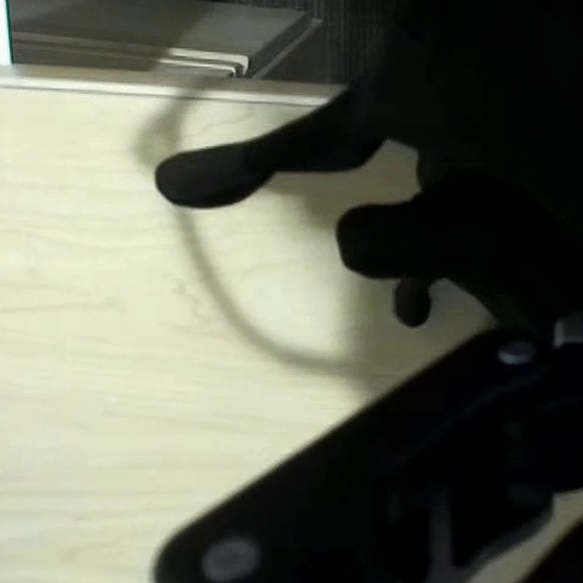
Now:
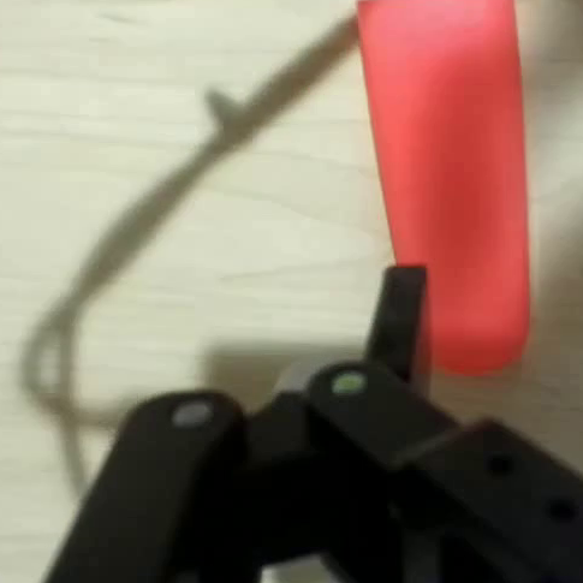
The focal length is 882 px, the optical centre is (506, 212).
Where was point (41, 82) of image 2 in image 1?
out of view
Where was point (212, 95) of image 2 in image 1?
out of view
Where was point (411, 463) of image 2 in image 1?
on the gripper
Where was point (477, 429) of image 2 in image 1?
on the gripper
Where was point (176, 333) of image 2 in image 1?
out of view
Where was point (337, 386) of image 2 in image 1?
on the gripper
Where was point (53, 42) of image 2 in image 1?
out of view
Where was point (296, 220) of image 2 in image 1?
out of view
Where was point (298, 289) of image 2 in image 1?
out of view
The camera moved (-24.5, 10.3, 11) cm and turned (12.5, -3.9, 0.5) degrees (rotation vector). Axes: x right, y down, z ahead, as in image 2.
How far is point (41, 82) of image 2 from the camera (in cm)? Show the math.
In image 1: out of view, so can't triangulate
Depth ≈ 25.8 cm
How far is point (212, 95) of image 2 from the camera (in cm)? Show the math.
In image 1: out of view, so can't triangulate
Depth ≈ 25.7 cm
